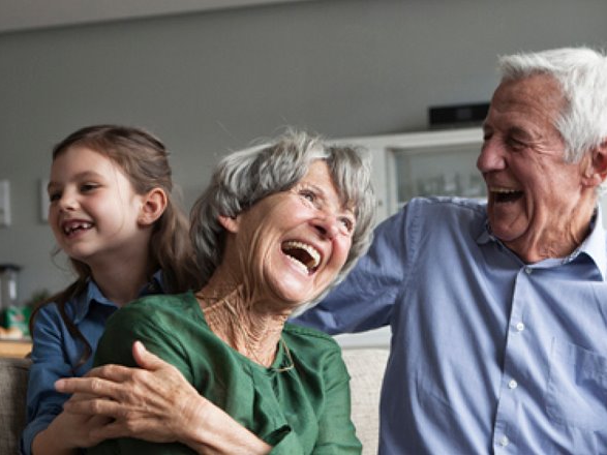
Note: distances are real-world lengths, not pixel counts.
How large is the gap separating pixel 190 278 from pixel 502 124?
575 millimetres

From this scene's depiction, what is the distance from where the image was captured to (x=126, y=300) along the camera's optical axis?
7.07 feet

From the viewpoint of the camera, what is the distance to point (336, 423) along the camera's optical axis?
173cm

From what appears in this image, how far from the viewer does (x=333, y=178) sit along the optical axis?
66.6 inches

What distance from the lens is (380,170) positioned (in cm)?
651

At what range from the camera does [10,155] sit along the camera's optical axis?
25.5 feet

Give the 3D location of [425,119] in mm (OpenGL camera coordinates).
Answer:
(712, 630, -7052)

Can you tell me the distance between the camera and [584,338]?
1.94 meters

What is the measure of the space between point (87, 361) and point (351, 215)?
21.2 inches

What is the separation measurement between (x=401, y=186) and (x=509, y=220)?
4.60m

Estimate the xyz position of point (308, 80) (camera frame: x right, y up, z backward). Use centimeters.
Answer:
(3, 89, -729)

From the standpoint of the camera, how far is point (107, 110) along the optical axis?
767 cm

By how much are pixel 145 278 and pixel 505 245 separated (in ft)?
2.10

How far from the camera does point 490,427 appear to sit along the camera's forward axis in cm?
193

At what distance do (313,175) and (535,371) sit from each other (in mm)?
535

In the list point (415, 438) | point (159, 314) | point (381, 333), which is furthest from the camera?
point (381, 333)

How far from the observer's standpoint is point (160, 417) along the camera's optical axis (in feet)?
4.75

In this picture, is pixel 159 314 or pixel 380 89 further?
pixel 380 89

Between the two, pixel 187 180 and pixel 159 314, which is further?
pixel 187 180

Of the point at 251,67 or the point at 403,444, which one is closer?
the point at 403,444

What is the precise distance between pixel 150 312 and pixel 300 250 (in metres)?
0.24

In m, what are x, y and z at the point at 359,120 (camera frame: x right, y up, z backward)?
(0.33, 0.63, -7.16)

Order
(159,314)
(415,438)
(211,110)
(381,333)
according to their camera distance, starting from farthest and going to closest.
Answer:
(211,110), (381,333), (415,438), (159,314)
